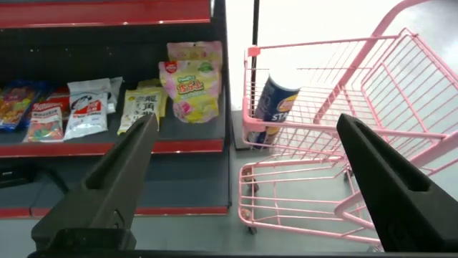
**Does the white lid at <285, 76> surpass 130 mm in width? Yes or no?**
no

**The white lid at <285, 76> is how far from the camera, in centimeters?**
roughly 42.5 cm

